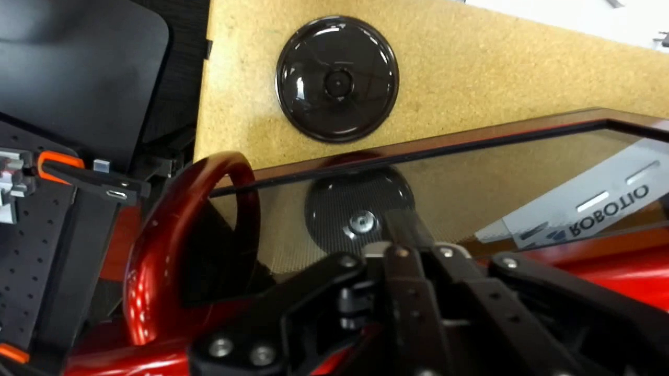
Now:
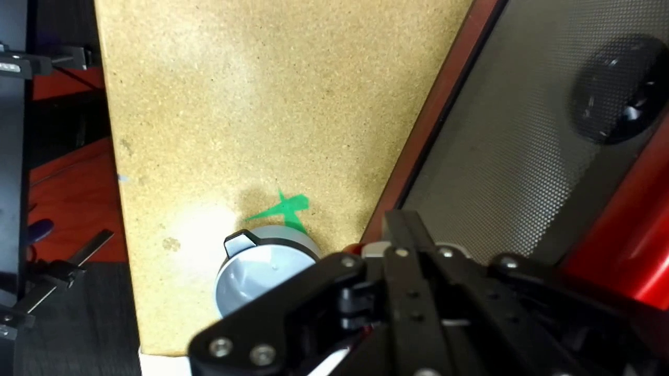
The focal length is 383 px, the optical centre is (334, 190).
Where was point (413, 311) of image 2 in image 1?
on the gripper
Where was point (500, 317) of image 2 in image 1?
on the gripper
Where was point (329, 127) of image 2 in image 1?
hidden
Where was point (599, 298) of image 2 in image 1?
on the gripper
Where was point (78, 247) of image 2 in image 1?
hidden
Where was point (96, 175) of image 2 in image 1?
hidden
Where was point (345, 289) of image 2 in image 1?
on the gripper
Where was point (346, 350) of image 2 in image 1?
moved
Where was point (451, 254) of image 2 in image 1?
on the gripper
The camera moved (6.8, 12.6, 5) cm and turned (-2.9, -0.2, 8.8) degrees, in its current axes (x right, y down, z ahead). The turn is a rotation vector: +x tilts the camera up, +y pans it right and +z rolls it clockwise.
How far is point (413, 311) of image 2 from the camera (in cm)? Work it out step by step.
Same point in image 1: it moves with the camera, so can't triangulate
Depth by eye: about 9.1 cm
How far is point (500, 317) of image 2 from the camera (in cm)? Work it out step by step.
Same point in image 1: it moves with the camera, so can't triangulate
Depth by eye: about 8.9 cm
